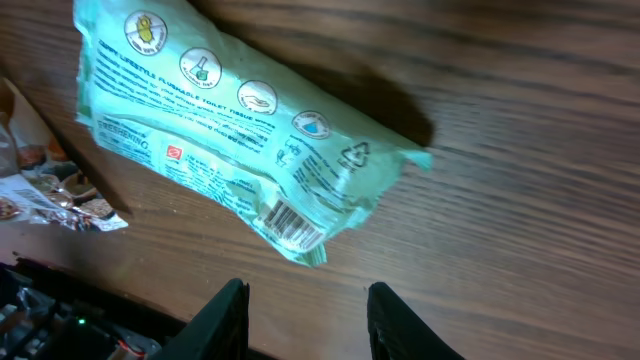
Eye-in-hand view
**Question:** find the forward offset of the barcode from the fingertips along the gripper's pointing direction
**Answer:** 0.036 m more.

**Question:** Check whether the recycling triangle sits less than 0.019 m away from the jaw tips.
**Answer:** nope

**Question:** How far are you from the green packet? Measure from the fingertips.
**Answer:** 0.055 m from the fingertips.

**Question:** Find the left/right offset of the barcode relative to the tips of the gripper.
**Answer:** Best guess: 0.010 m left.

